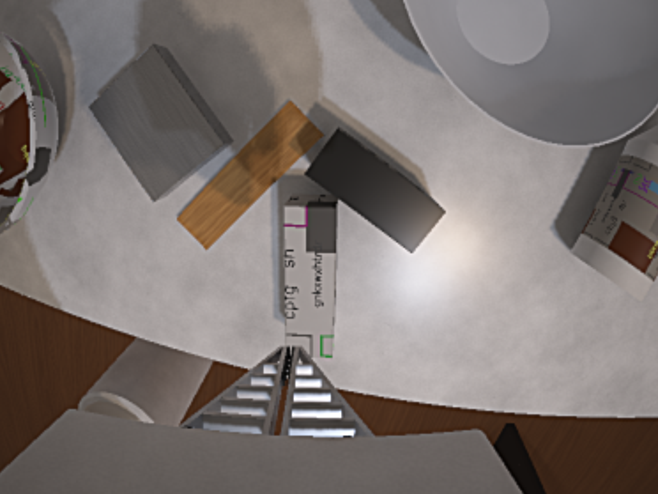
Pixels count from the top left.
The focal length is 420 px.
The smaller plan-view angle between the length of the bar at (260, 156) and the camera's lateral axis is 43°.
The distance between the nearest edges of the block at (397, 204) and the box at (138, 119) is 5 cm.
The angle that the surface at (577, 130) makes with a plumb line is 23°.
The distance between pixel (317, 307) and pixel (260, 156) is 10 cm.
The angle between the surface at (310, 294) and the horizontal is 0°.
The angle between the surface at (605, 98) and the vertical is 28°.
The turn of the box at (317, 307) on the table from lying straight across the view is 89°.
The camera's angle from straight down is 18°.
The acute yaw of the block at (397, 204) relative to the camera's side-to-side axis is 36°.
